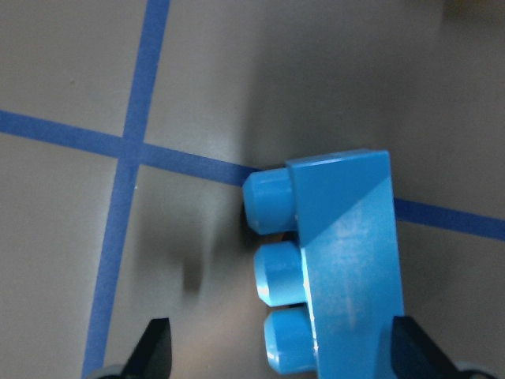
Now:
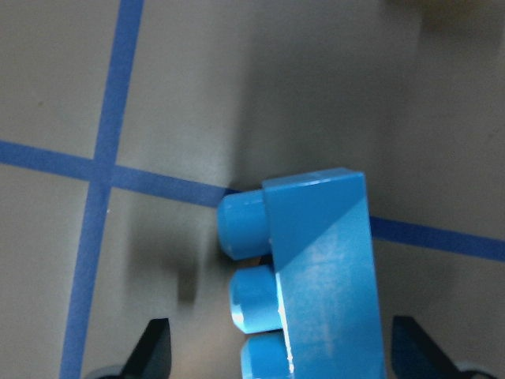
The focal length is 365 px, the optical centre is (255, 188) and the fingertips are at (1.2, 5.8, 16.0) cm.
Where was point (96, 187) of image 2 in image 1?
[125, 164]
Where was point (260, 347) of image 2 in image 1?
[284, 319]
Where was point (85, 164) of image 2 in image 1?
[115, 141]
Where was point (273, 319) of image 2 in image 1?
[297, 293]
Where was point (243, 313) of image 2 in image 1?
[269, 286]
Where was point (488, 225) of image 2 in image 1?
out of view
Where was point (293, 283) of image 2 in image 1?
[318, 257]
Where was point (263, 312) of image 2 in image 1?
[288, 286]
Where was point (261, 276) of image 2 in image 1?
[286, 251]
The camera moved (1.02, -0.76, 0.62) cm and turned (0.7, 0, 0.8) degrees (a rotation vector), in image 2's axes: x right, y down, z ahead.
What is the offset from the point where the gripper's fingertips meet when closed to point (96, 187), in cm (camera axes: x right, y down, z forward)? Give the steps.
Match in image 1: (125, 164)
Lens distortion: small
Without the rotation = (125, 164) rotated by (-0.7, 0, -0.8) degrees = (125, 170)
Disparity in x = 125 - 96 = 29 px
Pixels from centre = 125 - 255 = -130 px
Depth = (focal length · move right - pixels from centre · move ahead) / disparity = (365 · 1.02 - (-130) · 0.62) / 29 = (372.3 - (-80.6)) / 29 = 452.9 / 29 = 15.6 cm
Right of the camera = (x - centre x) · depth / focal length = (96 - 255) · 15.6 / 365 = -6.8 cm
Down from the camera = (y - centre y) · depth / focal length = (187 - 188) · 15.6 / 365 = 0.0 cm
From the fingertips = (right, down, depth) - fingertips = (-6.8, 0.0, 15.6) - (1.2, 5.8, 16.0) = (-8.0, -5.8, -0.4) cm
Between the fingers? no
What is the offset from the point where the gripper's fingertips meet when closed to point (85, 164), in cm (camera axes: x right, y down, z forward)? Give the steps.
Match in image 1: (115, 141)
Lens distortion: small
Without the rotation = (115, 141) rotated by (-0.7, 0, -0.8) degrees = (115, 147)
Disparity in x = 115 - 85 = 30 px
Pixels from centre = 115 - 255 = -140 px
Depth = (focal length · move right - pixels from centre · move ahead) / disparity = (365 · 1.02 - (-140) · 0.62) / 30 = (372.3 - (-86.8)) / 30 = 459.1 / 30 = 15.3 cm
Right of the camera = (x - centre x) · depth / focal length = (85 - 255) · 15.3 / 365 = -7.1 cm
Down from the camera = (y - centre y) · depth / focal length = (164 - 188) · 15.3 / 365 = -1.0 cm
From the fingertips = (right, down, depth) - fingertips = (-7.1, -1.0, 15.3) - (1.2, 5.8, 16.0) = (-8.3, -6.8, -0.7) cm
Between the fingers? no
